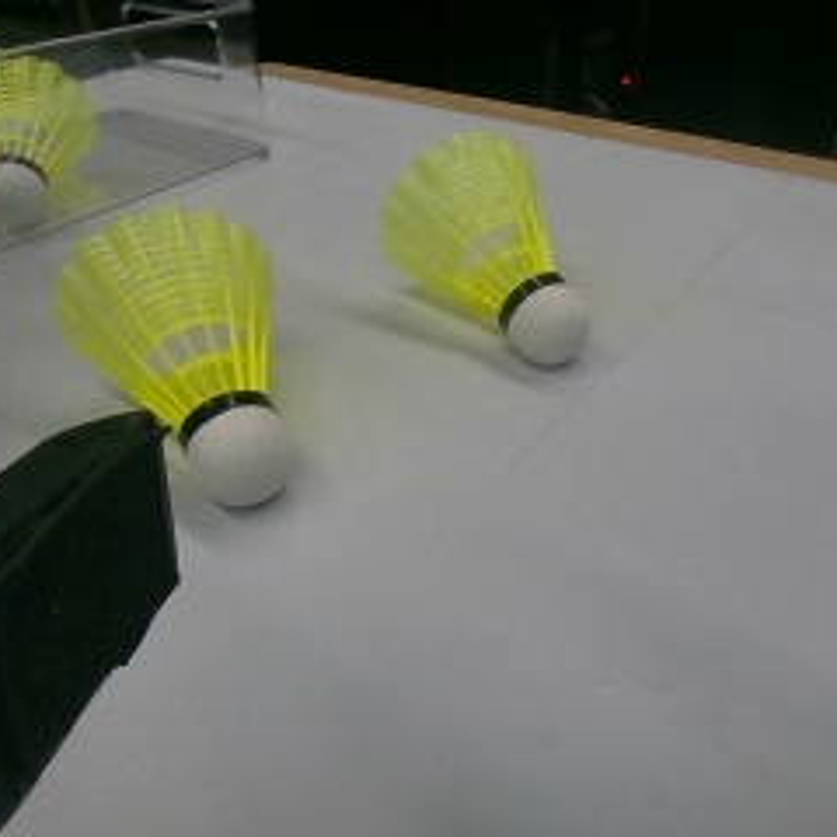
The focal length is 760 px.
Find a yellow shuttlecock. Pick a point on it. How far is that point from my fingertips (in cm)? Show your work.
Where the fingertips would meet: at (525, 462), depth ≈ 11.2 cm
Yellow shuttlecock: at (33, 102), depth ≈ 31.4 cm
Forward = object depth - fingertip depth = 31.4 - 11.2 = 20.2 cm
Right of the fingertips ≈ -18.9 cm
Down from the fingertips ≈ -13.8 cm
Straight-line distance = sqrt(forward^2 + right^2 + down^2) = sqrt(20.2^2 + (-18.9)^2 + (-13.8)^2) = 30.9 cm
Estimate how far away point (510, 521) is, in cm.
19.7
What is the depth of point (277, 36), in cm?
134.6
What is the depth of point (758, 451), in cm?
21.9
